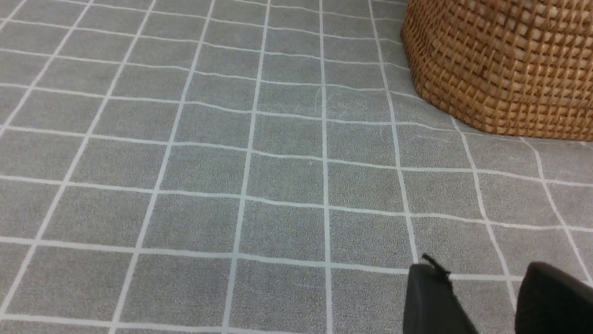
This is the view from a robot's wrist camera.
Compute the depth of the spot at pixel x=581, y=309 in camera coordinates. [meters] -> Somewhere near 0.092 meters.
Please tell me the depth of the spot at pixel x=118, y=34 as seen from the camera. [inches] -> 14.8 inches or so.
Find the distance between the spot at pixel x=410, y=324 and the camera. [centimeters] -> Maybe 10.1 centimeters.
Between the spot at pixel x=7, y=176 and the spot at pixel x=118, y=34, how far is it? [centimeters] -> About 16.2 centimeters apart.
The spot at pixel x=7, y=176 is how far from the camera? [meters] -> It's roughly 0.257 meters from the lens.
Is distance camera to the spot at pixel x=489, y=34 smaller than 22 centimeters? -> No.
